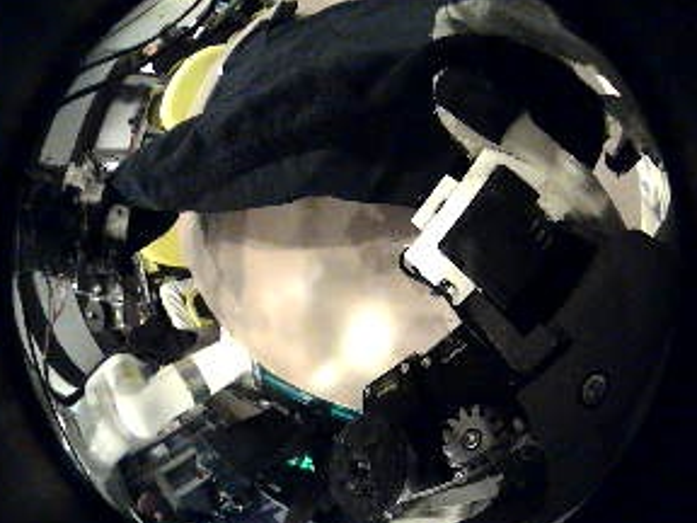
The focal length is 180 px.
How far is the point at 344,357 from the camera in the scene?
18.2cm

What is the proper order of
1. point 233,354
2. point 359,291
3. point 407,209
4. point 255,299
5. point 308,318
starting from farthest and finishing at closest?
1. point 233,354
2. point 255,299
3. point 308,318
4. point 359,291
5. point 407,209

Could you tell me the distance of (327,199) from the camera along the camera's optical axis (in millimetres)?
165

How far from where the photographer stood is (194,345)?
953mm

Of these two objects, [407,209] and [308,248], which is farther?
[308,248]

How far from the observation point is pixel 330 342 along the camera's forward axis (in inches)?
7.36

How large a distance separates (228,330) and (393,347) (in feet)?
0.939

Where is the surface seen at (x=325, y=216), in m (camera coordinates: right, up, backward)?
(-0.021, 0.042, -0.168)

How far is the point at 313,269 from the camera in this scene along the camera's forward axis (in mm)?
182

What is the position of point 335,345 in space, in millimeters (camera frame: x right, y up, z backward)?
(-14, -90, -185)

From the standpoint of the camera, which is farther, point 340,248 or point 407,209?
point 340,248

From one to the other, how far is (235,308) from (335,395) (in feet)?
0.641

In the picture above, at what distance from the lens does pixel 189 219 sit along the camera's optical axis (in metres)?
0.292

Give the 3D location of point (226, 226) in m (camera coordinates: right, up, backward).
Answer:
(-0.180, 0.052, -0.234)

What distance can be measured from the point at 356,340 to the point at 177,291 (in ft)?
5.196

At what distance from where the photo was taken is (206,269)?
27.8cm

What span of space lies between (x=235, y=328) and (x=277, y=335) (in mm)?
104

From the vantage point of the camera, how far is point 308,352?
0.664ft

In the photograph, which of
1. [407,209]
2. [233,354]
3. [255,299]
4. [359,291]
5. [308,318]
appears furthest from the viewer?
[233,354]

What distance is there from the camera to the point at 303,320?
0.197m

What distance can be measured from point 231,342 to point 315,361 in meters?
0.282
